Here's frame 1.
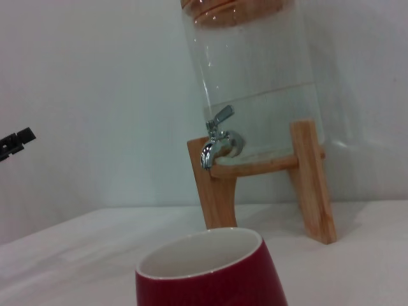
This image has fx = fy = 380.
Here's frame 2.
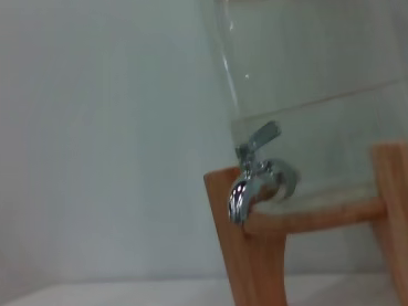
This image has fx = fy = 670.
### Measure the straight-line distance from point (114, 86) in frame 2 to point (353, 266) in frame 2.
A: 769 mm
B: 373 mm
B: 373 mm

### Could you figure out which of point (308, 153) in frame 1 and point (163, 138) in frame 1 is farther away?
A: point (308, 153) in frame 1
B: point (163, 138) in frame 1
B: point (163, 138) in frame 1

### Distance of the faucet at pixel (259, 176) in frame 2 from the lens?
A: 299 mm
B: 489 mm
B: 489 mm

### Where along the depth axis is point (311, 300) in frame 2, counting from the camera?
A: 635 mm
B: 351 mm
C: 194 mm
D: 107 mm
A: 635 mm

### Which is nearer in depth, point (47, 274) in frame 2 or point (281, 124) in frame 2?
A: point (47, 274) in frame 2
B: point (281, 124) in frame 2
B: point (281, 124) in frame 2

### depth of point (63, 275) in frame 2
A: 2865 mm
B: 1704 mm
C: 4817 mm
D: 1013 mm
D: 1013 mm

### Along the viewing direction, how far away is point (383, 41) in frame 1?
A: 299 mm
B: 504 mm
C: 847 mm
B: 504 mm

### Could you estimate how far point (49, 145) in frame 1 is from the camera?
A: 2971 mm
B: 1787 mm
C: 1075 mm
C: 1075 mm

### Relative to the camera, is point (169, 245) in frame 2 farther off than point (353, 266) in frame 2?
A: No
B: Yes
B: Yes

